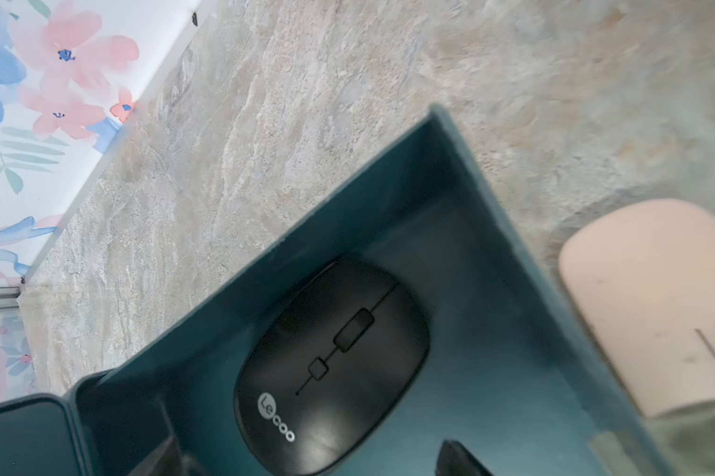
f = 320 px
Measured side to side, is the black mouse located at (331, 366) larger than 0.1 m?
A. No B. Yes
A
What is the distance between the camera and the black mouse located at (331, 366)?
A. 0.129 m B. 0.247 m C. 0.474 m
A
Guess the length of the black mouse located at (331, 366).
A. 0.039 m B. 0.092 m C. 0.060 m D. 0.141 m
B
